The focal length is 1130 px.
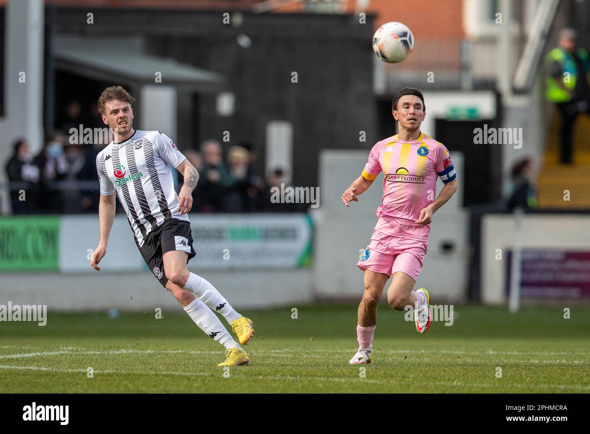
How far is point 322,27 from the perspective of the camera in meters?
31.5

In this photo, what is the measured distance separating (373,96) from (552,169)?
782 cm

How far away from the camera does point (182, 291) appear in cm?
975

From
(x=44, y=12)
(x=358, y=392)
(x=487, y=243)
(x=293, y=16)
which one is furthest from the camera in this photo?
(x=293, y=16)

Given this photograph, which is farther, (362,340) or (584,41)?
(584,41)

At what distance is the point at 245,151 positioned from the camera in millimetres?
21469

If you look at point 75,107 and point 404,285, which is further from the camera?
point 75,107

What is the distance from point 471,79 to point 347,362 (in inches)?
846

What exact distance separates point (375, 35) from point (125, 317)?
969 centimetres

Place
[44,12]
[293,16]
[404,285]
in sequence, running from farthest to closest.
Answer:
[293,16]
[44,12]
[404,285]

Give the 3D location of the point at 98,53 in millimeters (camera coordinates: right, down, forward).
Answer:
(-4800, -3992, 27578)

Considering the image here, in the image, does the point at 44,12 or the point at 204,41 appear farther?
the point at 204,41

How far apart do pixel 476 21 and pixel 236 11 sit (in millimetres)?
7903

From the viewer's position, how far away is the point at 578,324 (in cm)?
1883

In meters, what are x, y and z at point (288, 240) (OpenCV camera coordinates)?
(-0.12, 0.45, 21.27)

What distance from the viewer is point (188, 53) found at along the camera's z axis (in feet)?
104

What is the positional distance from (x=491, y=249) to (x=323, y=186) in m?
3.46

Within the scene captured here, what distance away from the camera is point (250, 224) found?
823 inches

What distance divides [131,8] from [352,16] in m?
6.08

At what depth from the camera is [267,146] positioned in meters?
31.0

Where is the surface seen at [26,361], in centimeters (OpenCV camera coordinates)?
(-240, 129, 1012)

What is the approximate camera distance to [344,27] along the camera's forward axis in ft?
103

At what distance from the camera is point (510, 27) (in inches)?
1051
